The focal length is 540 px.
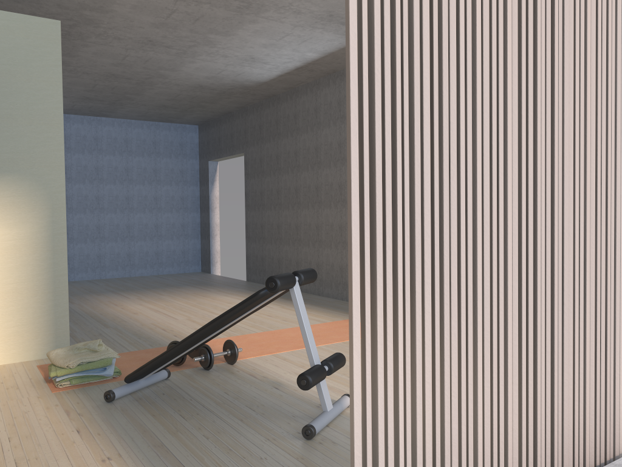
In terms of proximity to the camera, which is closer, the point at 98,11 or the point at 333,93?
the point at 98,11

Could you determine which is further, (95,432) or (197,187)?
(197,187)

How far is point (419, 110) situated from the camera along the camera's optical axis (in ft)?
3.96

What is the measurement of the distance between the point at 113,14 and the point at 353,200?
14.0 ft

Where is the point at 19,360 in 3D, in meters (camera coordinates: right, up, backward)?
(-2.12, -0.92, -3.91)

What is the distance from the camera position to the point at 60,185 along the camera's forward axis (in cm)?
404

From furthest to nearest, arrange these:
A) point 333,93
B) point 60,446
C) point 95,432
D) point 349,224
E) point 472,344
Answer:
1. point 333,93
2. point 95,432
3. point 60,446
4. point 472,344
5. point 349,224

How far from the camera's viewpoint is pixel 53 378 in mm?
3306

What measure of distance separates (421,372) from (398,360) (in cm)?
8

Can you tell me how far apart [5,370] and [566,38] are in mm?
3866

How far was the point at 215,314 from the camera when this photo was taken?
572cm

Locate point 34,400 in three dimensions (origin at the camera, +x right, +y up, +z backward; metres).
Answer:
(-1.58, -0.95, -3.08)

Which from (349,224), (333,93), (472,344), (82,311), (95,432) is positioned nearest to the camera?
(349,224)

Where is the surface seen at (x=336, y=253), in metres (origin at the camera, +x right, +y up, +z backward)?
(0.32, -0.25, -6.61)

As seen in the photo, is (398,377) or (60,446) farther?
(60,446)

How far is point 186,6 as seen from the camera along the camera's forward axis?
14.6 feet

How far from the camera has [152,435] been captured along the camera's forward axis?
8.43ft

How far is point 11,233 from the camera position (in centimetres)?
387

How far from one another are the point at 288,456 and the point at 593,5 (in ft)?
6.61

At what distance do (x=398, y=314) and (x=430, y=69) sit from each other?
0.57 m

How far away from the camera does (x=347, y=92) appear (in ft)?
3.75

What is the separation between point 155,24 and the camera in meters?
4.83

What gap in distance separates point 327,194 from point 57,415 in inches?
174
